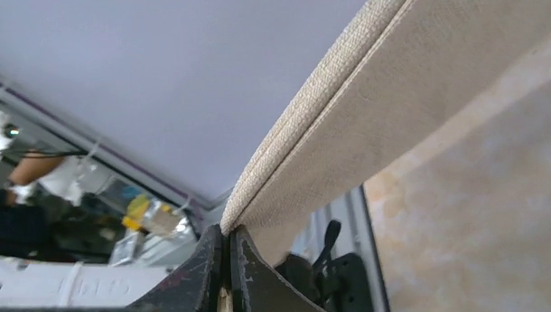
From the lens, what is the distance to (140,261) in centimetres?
80.3

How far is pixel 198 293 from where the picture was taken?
0.081 m

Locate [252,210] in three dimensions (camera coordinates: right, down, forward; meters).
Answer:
(-0.008, 0.019, 0.133)

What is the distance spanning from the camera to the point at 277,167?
127mm

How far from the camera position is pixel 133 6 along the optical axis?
43.9cm

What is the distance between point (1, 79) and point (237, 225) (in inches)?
20.94

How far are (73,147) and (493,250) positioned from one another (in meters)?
0.551

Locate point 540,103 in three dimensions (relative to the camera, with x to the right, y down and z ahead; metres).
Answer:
(0.229, -0.045, 0.362)

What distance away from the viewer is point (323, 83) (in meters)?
0.118

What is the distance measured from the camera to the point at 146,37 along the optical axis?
18.29 inches

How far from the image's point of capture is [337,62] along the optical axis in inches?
4.64

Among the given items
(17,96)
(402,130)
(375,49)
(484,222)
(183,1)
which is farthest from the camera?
(17,96)

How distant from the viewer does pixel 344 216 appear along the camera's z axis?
453 millimetres

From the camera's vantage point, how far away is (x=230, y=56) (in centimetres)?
48.5

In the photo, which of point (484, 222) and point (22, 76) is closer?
point (484, 222)

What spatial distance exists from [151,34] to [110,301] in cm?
32.8

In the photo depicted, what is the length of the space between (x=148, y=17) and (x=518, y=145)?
1.302ft

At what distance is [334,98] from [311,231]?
1.226 feet

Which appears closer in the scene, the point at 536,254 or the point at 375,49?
the point at 375,49

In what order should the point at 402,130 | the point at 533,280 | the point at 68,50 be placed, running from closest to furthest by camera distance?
the point at 402,130, the point at 533,280, the point at 68,50

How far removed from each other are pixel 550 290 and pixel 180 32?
0.426m

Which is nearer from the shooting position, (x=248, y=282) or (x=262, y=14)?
(x=248, y=282)

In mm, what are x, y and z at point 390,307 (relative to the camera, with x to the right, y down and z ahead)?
(103, 136, 353)
